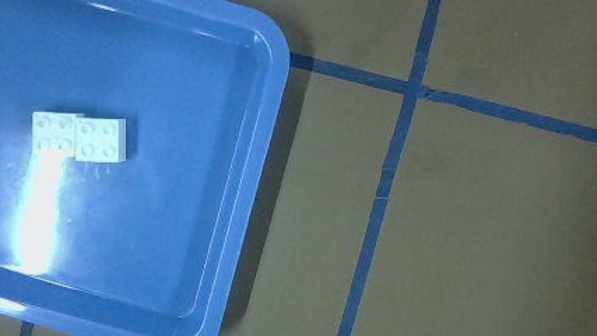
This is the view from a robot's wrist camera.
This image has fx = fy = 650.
Could you tell me the width of the block at 98,136? Use cm. Return JSON.
Answer: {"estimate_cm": 3.5}
